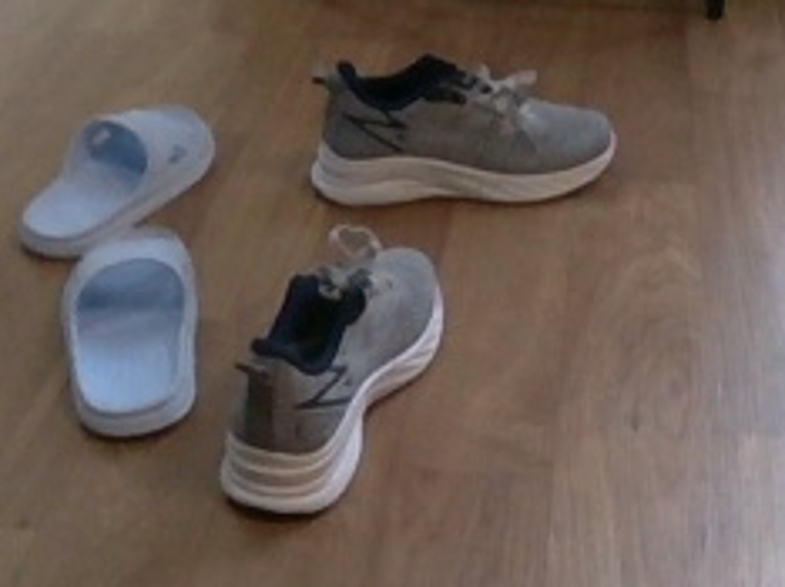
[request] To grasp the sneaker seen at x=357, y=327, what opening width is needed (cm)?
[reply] 8.3 centimetres
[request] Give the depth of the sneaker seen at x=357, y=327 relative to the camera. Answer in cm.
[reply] 89.0 centimetres
